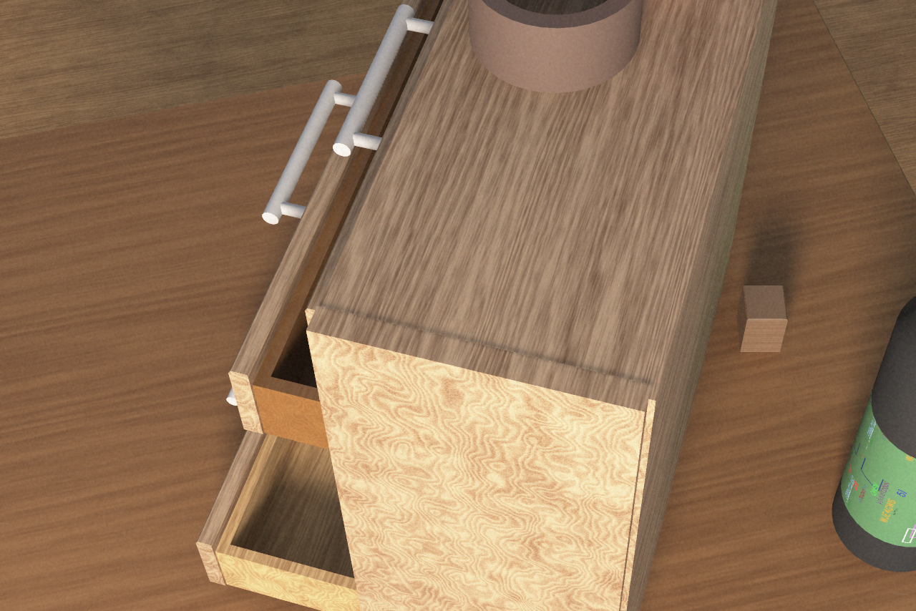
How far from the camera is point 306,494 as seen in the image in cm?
113.9

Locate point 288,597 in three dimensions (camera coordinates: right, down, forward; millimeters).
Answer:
(-121, 208, 1085)

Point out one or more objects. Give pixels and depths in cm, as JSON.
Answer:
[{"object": "block", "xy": [761, 318], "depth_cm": 118.7}]

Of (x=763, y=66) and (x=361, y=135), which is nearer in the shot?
(x=361, y=135)

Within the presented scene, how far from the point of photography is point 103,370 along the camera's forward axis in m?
1.232

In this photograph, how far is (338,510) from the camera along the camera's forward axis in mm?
1131

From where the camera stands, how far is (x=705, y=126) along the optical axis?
31.78 inches

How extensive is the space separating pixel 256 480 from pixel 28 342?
0.917ft

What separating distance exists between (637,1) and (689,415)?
45.9cm

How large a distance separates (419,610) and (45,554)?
1.083 feet

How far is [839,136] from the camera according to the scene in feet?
4.447

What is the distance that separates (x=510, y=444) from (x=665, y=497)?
0.357 metres

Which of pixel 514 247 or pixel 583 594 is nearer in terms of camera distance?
pixel 514 247

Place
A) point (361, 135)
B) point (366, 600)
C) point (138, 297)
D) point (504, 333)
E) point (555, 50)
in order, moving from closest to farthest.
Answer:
point (504, 333) → point (555, 50) → point (361, 135) → point (366, 600) → point (138, 297)

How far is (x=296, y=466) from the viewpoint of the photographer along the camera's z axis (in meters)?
1.154

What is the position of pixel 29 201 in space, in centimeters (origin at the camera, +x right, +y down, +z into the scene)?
(-37.7, -9.2, 134.0)

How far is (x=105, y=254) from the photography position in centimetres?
130.3

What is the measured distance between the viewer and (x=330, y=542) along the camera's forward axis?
1115 millimetres
